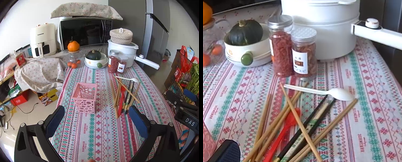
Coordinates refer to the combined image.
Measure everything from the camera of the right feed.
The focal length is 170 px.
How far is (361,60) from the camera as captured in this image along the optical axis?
0.552m

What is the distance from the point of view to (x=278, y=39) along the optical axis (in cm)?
45.3

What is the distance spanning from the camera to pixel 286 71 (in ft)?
1.645

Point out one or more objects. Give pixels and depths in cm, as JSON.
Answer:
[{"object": "red spoon", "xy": [282, 138], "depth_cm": 35.7}]

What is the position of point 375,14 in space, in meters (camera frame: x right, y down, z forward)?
(0.255, -0.235, 0.637)

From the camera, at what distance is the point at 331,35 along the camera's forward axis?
1.613ft

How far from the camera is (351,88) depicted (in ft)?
1.511

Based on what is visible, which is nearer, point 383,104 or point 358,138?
point 358,138

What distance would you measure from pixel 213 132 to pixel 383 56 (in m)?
0.594

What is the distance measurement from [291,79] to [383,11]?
0.389 meters

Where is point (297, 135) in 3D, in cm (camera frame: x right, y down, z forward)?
(-1.0, 10.0, 35.6)

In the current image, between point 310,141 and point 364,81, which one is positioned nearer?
point 310,141

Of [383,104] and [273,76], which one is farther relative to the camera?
[273,76]

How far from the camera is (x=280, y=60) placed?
479 millimetres

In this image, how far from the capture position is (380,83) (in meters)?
0.464

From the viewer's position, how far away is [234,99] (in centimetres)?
45.1

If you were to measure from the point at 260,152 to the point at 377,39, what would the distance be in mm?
380

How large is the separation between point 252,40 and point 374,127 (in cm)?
38.3
